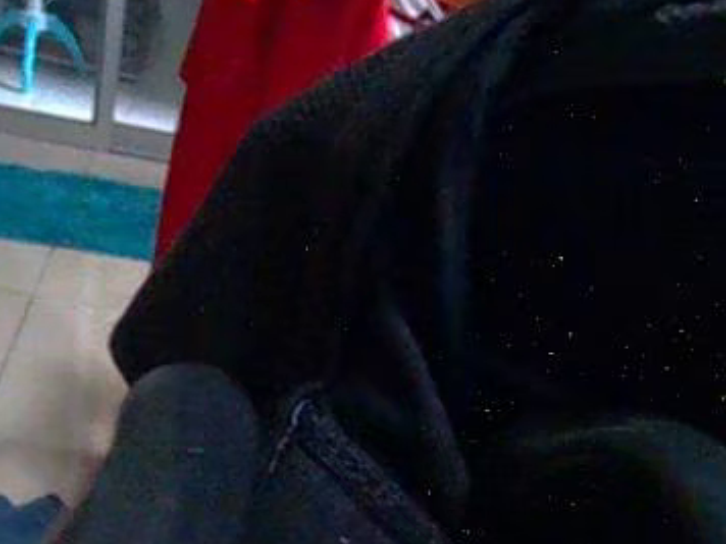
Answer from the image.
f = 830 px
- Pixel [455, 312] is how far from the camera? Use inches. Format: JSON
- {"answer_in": 3.8}
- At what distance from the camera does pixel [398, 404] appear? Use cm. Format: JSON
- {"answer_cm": 9.6}
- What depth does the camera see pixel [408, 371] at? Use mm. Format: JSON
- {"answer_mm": 96}
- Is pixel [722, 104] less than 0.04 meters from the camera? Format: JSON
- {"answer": false}
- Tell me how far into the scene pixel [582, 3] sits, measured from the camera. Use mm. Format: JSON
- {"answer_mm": 92}
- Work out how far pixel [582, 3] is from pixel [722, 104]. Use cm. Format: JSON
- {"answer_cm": 1.8}
